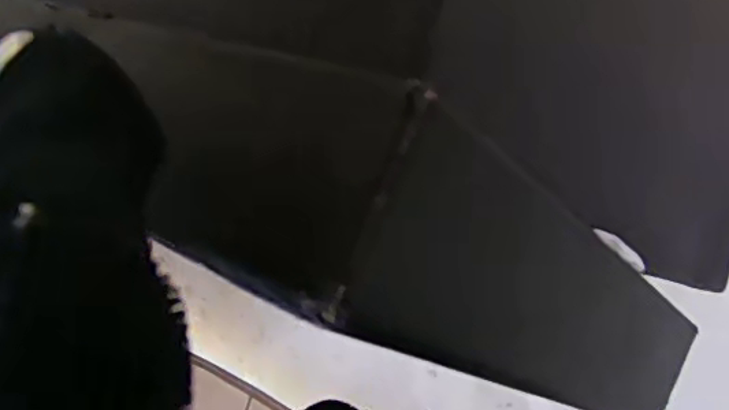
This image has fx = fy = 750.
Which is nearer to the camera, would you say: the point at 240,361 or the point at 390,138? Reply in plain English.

Closer: the point at 390,138

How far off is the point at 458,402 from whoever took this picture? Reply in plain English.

Its depth is about 47 centimeters.

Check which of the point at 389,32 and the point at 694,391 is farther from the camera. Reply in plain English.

The point at 694,391 is the farther one.

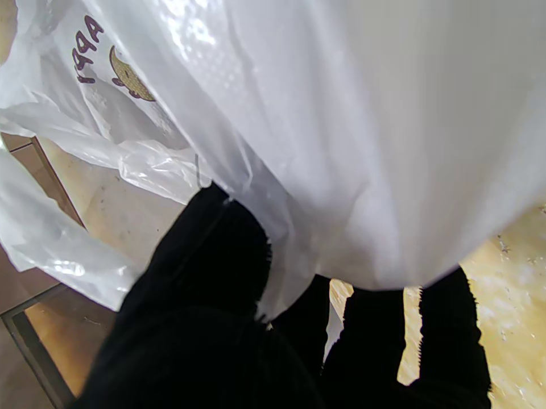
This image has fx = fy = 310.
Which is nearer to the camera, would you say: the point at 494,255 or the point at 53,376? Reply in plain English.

Closer: the point at 494,255

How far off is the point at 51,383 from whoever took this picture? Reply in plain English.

Its depth is about 44 centimeters.

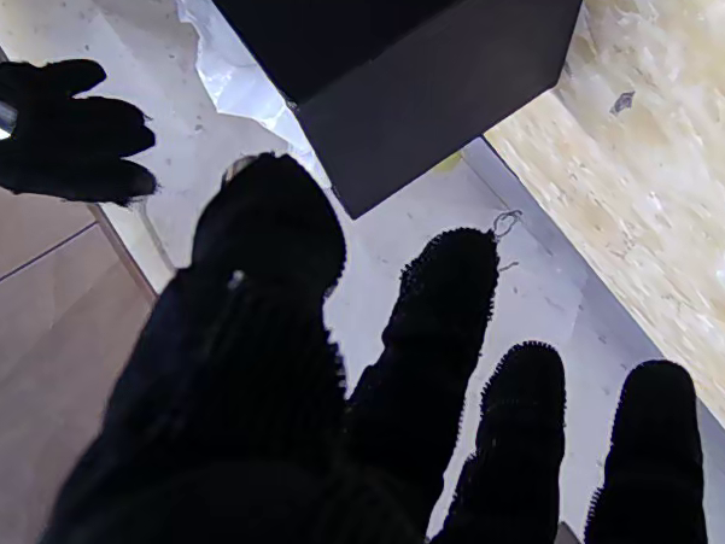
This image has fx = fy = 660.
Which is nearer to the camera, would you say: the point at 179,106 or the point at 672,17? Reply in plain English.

Closer: the point at 672,17

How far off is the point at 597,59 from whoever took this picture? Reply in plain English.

Its depth is about 32 centimeters.

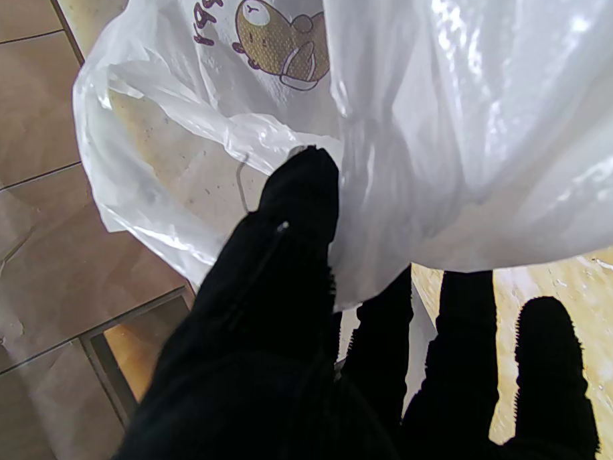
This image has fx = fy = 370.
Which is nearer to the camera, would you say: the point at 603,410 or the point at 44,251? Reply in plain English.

Closer: the point at 603,410

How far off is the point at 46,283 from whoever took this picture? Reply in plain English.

Its depth is about 52 centimeters.

